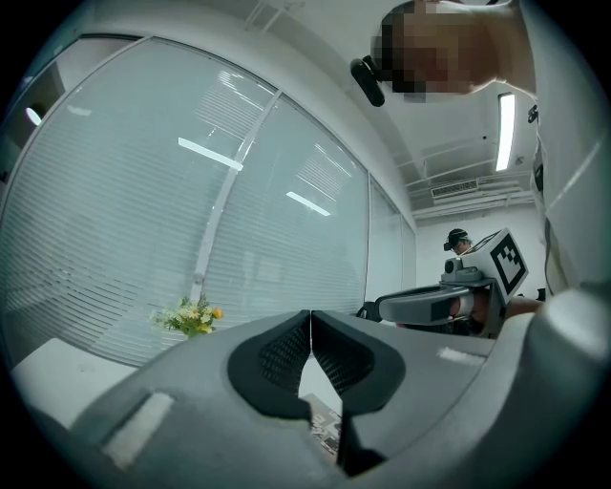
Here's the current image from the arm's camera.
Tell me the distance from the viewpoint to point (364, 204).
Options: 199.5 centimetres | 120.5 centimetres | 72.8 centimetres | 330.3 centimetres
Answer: 120.5 centimetres
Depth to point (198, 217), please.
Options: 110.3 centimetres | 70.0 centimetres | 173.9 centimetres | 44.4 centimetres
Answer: 44.4 centimetres
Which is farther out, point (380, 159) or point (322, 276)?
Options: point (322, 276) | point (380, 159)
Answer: point (380, 159)
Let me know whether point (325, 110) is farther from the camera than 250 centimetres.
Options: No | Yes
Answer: No
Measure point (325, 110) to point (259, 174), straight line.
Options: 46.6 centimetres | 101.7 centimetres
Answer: 101.7 centimetres
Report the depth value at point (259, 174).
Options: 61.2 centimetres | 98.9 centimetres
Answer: 61.2 centimetres
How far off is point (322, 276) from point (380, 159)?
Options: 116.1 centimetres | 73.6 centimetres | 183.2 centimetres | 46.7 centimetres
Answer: 183.2 centimetres
